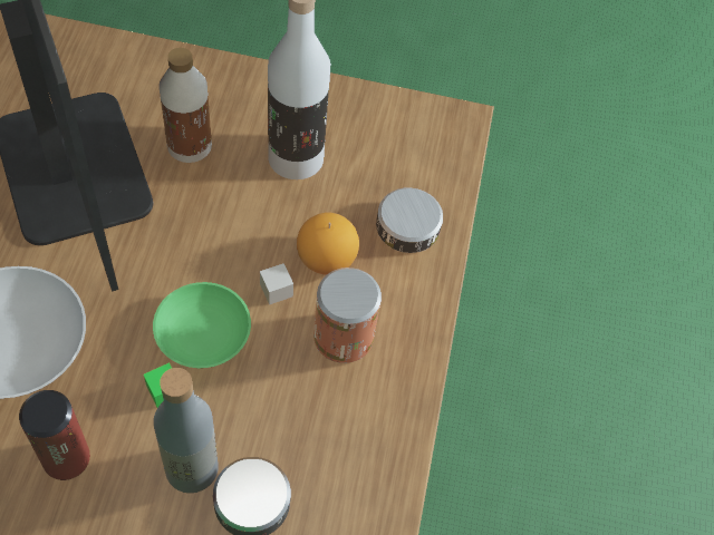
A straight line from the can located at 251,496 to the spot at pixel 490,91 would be 4.8ft long.
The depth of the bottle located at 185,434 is 3.4ft.
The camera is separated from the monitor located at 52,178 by 4.4ft.
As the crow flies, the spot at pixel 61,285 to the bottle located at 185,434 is 1.1ft.
